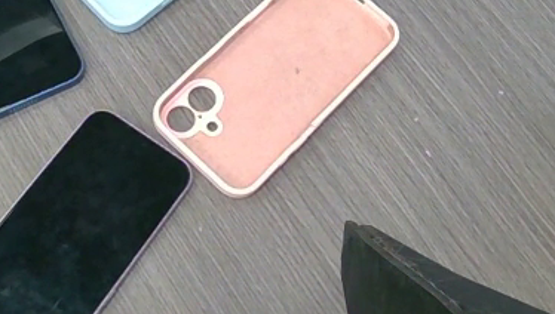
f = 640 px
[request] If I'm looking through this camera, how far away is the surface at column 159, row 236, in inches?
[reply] 14 inches or so.
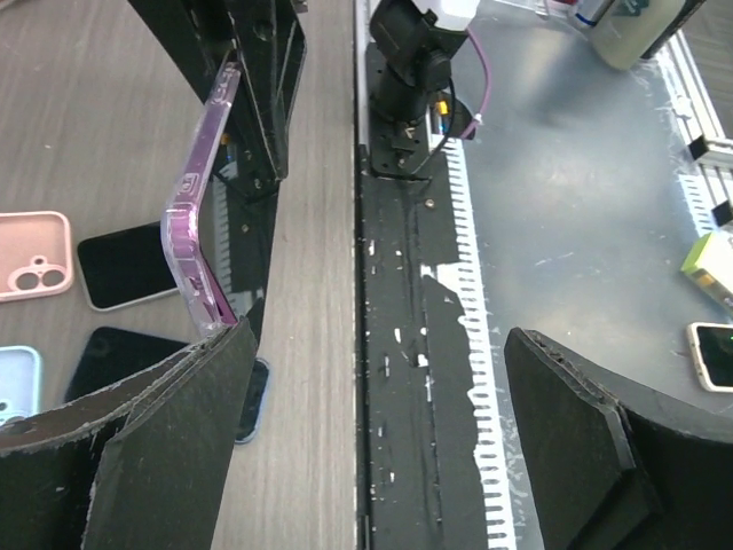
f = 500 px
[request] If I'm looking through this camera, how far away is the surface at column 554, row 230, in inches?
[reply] 23 inches or so.
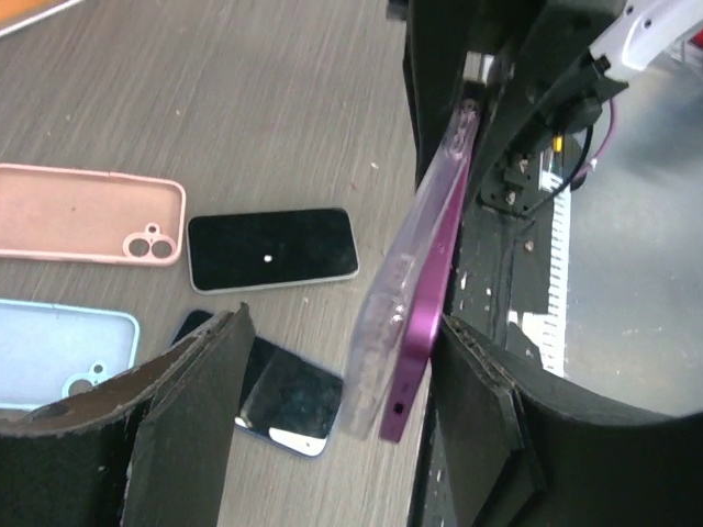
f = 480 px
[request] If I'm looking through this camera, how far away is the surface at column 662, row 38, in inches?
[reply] 15 inches or so.
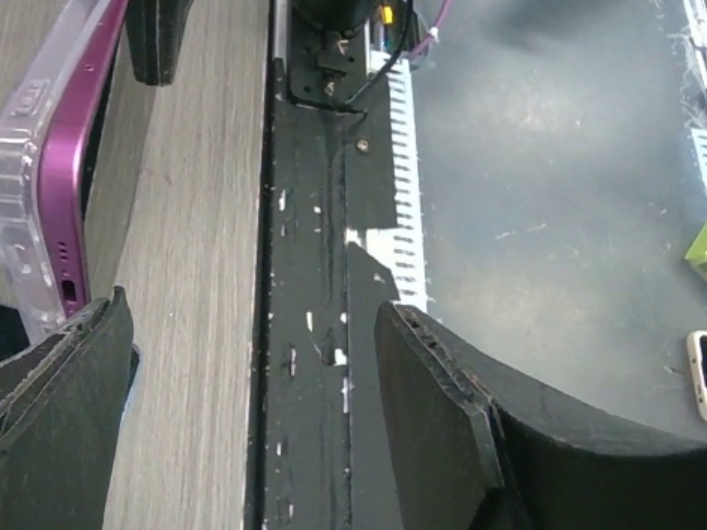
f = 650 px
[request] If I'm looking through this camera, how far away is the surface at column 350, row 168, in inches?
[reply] 21 inches or so.
